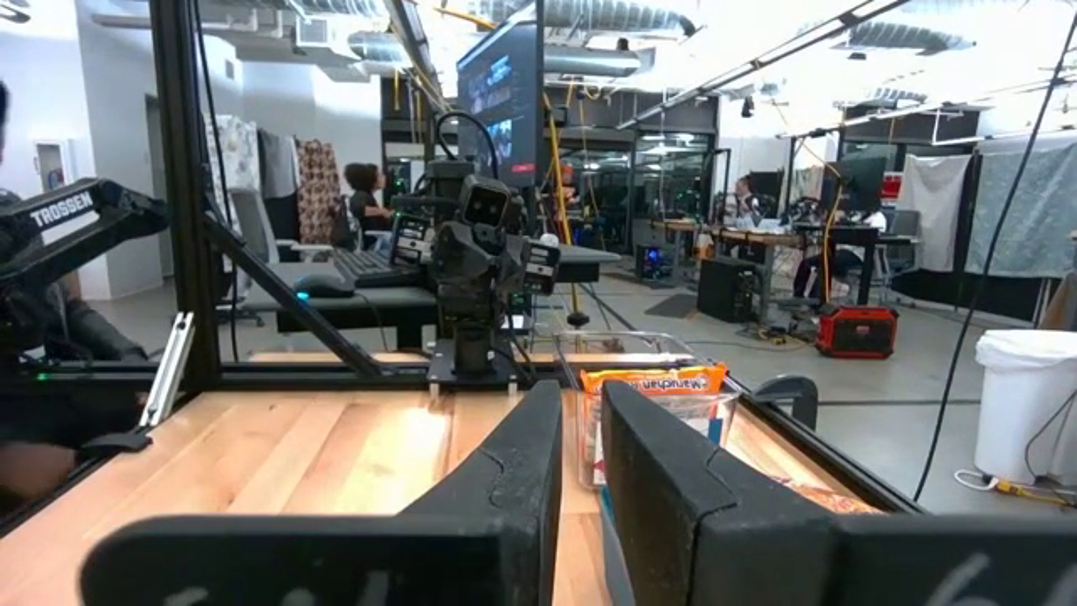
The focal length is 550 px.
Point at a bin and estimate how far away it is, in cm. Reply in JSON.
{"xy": [1027, 359], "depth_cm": 209.4}
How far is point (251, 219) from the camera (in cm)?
277.2
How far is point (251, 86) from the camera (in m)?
5.21
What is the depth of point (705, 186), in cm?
559.7
